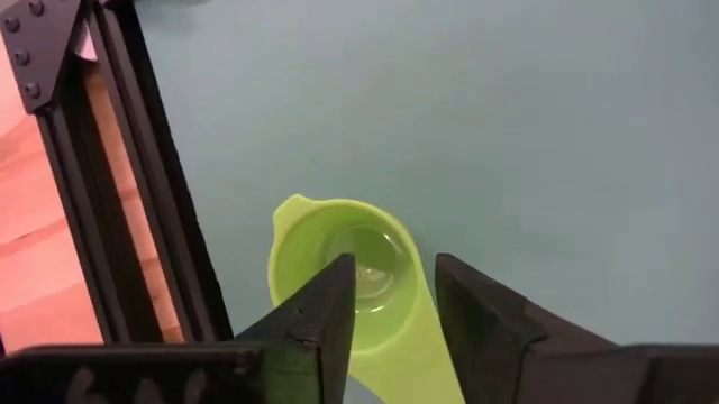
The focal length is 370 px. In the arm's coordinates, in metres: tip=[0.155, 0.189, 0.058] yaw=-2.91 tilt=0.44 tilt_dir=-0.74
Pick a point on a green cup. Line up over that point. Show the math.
Green cup: at (383, 265)
Spot straight below the gripper: (417, 249)
Offset right in the picture ≈ -0.016 m
Offset up in the picture ≈ -0.008 m
Picture right, in the arm's axes = (cos(yaw), sin(yaw)) = (cos(-2.91), sin(-2.91)) = (-0.973, -0.230)
Picture up, in the arm's axes = (-sin(yaw), cos(yaw)) = (0.230, -0.973)
Move = offset right × picture right + offset up × picture up = -0.016 × (-0.973, -0.230) + (-0.008) × (0.230, -0.973) = (0.014, 0.011) m
Target = tip + move = (0.155, 0.189) + (0.014, 0.011) = (0.169, 0.200) m
Length of the move = √(0.014² + 0.011²) = 0.018 m
Already lined up (within 0.02 m)? 0.018 < 0.02, so yes
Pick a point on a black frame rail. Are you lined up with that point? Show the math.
Black frame rail: at (155, 176)
Spot straight below the gripper: (417, 249)
Offset right in the picture ≈ -0.143 m
Offset up in the picture ≈ 0.036 m
Picture right, in the arm's axes = (cos(yaw), sin(yaw)) = (cos(-2.91), sin(-2.91)) = (-0.973, -0.230)
Picture up, in the arm's axes = (-sin(yaw), cos(yaw)) = (0.230, -0.973)
Move = offset right × picture right + offset up × picture up = -0.143 × (-0.973, -0.230) + 0.036 × (0.230, -0.973) = (0.147, -0.002) m
Target = tip + move = (0.155, 0.189) + (0.147, -0.002) = (0.302, 0.187) m
Length of the move = √(0.147² + (-0.002)²) = 0.147 m
Lined up (within 0.02 m)? 0.147 ≥ 0.02, so no
